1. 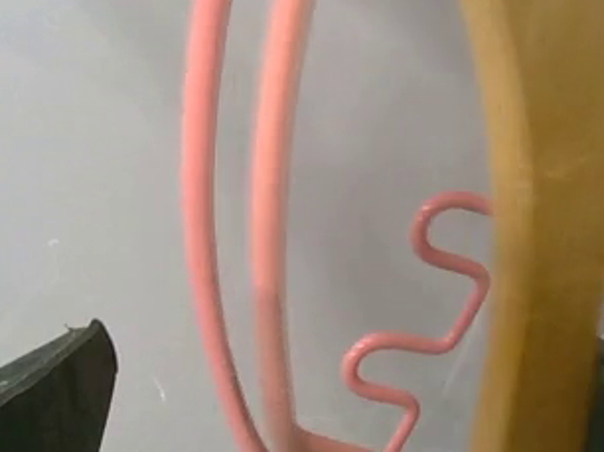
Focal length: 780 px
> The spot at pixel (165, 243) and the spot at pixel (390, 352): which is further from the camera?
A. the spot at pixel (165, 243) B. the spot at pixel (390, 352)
B
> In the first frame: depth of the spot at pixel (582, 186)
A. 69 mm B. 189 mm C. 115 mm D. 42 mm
C
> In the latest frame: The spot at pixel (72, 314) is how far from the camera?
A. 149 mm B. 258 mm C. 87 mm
B
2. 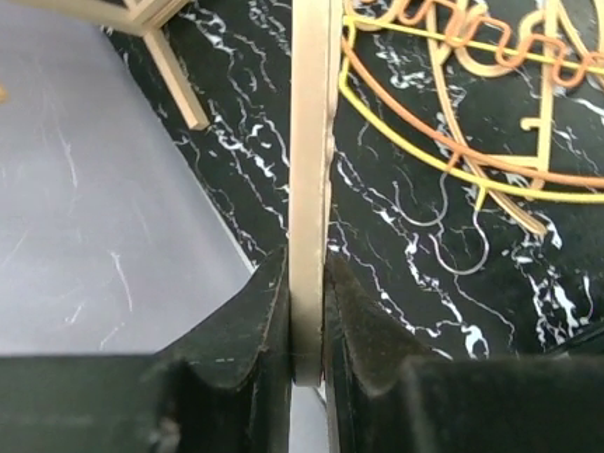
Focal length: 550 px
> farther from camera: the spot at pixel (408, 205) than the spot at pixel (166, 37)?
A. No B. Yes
A
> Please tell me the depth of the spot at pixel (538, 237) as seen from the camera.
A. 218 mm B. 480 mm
B
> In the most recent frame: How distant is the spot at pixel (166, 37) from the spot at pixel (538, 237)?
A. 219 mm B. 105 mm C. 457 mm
C
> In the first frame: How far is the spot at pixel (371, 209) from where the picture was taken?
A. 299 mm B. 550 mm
A
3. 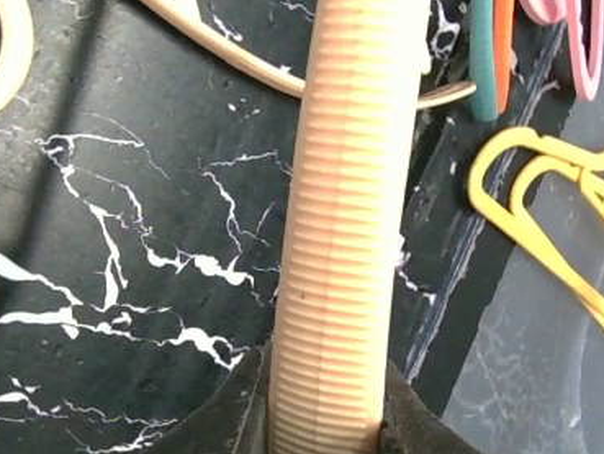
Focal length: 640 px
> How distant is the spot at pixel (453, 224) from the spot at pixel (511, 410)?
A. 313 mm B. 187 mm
B
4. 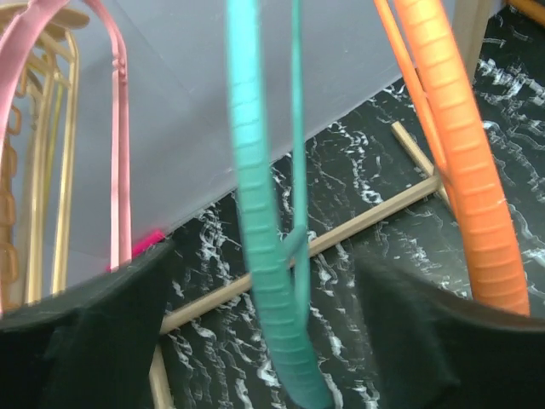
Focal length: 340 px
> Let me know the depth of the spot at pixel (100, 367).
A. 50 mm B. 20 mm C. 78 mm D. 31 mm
C
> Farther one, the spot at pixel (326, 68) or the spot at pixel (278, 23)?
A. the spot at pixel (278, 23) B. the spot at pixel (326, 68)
B
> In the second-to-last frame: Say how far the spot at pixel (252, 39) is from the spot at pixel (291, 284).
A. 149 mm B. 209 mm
B
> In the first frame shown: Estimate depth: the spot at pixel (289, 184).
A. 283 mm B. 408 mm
A
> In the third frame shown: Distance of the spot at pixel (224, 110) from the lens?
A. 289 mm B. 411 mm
A
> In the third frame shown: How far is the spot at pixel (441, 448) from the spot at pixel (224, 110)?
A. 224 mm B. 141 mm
A
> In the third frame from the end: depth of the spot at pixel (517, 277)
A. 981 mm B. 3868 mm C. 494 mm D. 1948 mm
C
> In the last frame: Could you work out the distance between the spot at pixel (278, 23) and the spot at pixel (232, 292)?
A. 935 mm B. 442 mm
B
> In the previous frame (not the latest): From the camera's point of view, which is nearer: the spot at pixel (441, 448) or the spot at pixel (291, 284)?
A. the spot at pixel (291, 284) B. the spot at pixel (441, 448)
B
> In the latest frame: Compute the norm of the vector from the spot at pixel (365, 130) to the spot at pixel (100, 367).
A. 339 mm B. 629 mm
B
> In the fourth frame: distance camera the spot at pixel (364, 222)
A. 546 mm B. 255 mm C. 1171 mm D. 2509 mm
A
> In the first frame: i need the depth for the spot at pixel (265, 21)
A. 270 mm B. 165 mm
A
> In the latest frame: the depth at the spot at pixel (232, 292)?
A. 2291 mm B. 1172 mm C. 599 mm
C
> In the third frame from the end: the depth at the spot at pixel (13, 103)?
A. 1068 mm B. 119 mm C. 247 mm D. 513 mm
D
